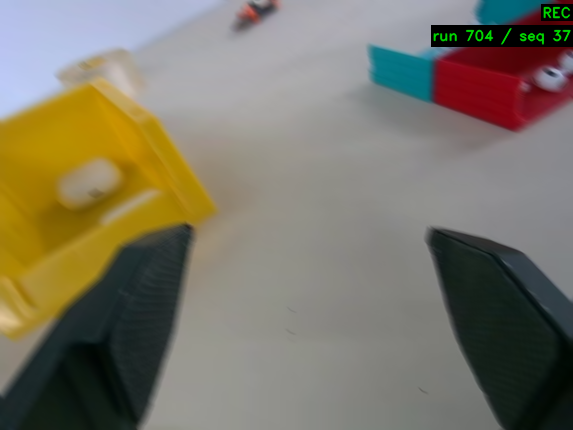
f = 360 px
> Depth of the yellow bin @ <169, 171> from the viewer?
22.8 centimeters
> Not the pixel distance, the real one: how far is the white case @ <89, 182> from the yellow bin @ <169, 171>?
10.4 centimeters
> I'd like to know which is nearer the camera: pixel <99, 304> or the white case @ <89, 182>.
pixel <99, 304>
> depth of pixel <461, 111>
27.8 centimeters
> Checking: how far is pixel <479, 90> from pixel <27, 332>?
34.0 centimeters
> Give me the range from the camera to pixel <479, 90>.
25.1 centimeters
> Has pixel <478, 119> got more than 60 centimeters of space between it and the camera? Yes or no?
no
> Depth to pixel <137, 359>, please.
6.5 centimeters
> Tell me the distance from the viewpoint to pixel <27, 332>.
21.3 centimeters
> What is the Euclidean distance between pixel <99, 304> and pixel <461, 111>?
29.3 centimeters
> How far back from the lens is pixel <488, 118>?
25.9 centimeters
